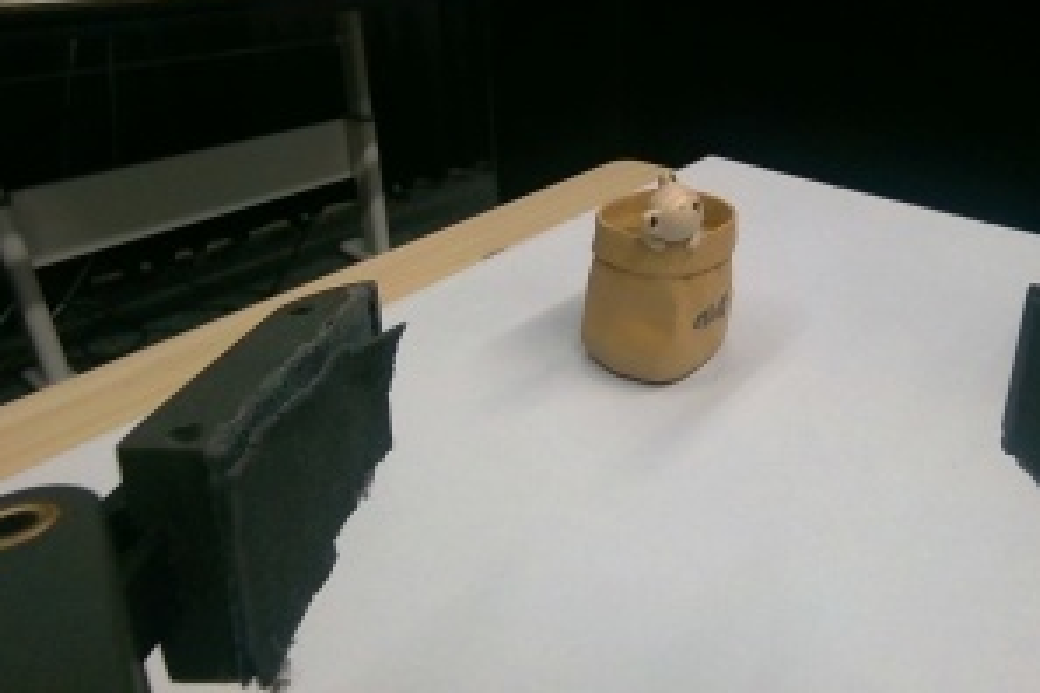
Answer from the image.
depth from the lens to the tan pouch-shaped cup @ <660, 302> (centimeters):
36.7
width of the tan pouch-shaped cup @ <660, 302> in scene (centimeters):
7.2
